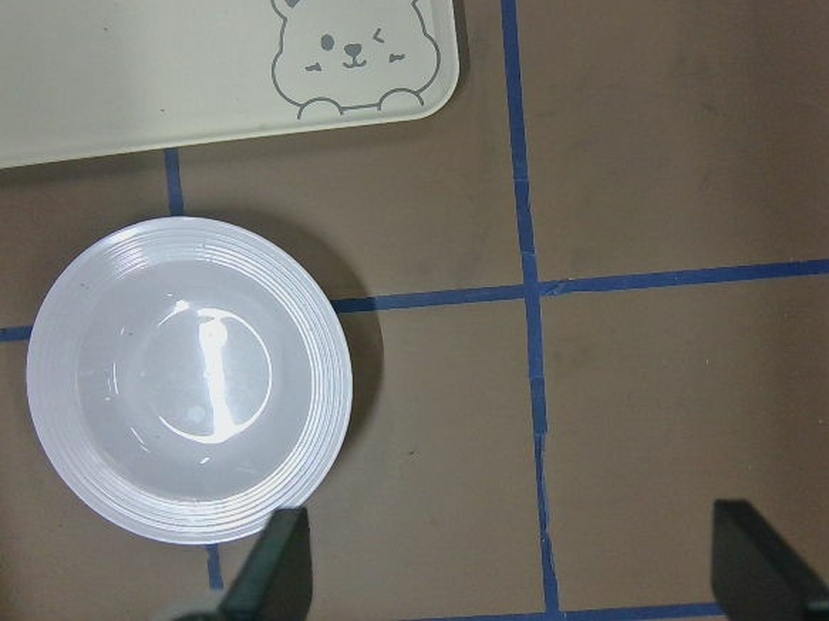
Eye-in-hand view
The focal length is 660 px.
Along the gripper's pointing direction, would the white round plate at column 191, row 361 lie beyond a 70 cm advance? no
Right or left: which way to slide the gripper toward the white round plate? left
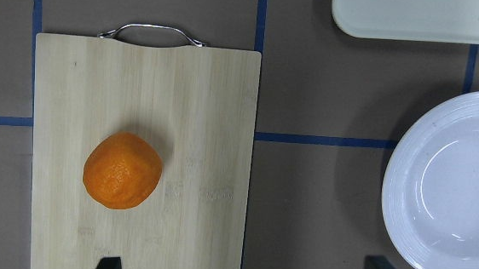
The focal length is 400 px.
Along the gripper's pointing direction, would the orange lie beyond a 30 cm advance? no
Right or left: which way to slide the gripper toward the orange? left
